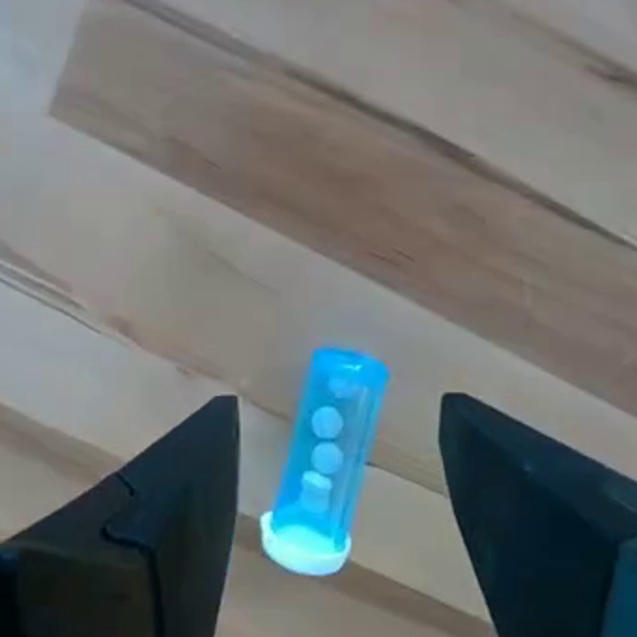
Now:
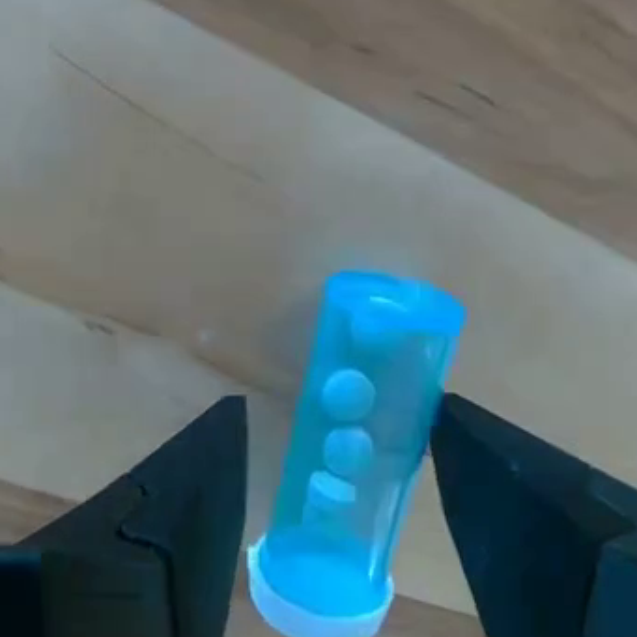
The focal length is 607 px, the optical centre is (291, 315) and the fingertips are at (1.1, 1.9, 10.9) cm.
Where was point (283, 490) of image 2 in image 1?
[286, 482]
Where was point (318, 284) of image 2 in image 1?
[309, 355]
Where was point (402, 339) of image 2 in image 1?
[357, 389]
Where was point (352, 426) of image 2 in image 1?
[329, 442]
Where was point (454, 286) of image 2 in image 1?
[392, 360]
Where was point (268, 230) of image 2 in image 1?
[282, 323]
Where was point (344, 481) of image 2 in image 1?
[325, 477]
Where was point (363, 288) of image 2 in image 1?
[332, 358]
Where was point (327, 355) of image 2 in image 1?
[313, 396]
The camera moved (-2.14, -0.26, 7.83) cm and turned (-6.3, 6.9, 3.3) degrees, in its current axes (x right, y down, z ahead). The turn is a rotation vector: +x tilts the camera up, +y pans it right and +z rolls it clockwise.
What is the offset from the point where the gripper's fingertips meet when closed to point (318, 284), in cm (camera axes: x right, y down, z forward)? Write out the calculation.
Match in image 1: (309, 355)
Lens distortion: small
With the camera's turn undone = (309, 355) rotated by (6.3, -6.9, -3.3) degrees = (236, 289)
Shift in x = 236 - 318 = -82 px
Pixels from centre = 236 - 291 = -55 px
Depth = (focal length · move right - pixels from centre · move ahead) / shift = (607 · (-2.14) - (-55) · 7.83) / (-82) = (-1298.98 - (-430.65)) / (-82) = -868.33 / (-82) = 10.6 cm
Right of the camera = (x - centre x) · depth / focal length = (318 - 291) · 10.6 / 607 = 0.5 cm
Down from the camera = (y - centre y) · depth / focal length = (284 - 315) · 10.6 / 607 = -0.5 cm
From the fingertips = (right, down, depth) - fingertips = (0.5, -0.5, 10.6) - (1.1, 1.9, 10.9) = (-0.6, -2.4, -0.3) cm
Between the fingers? no
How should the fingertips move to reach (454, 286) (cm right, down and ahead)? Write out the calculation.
Match in image 1: (392, 360)
Lens distortion: small
With the camera's turn undone = (392, 360) rotated by (6.3, -6.9, -3.3) degrees = (318, 289)
Shift in x = 318 - 454 = -136 px
Pixels from centre = 318 - 291 = 27 px
Depth = (focal length · move right - pixels from centre · move ahead) / shift = (607 · (-2.14) - 27 · 7.83) / (-136) = (-1298.98 - 211.41) / (-136) = -1510.39 / (-136) = 11.1 cm
Right of the camera = (x - centre x) · depth / focal length = (454 - 291) · 11.1 / 607 = 3.0 cm
Down from the camera = (y - centre y) · depth / focal length = (286 - 315) · 11.1 / 607 = -0.5 cm
From the fingertips = (right, down, depth) - fingertips = (3.0, -0.5, 11.1) - (1.1, 1.9, 10.9) = (1.9, -2.4, 0.2) cm
Between the fingers? no
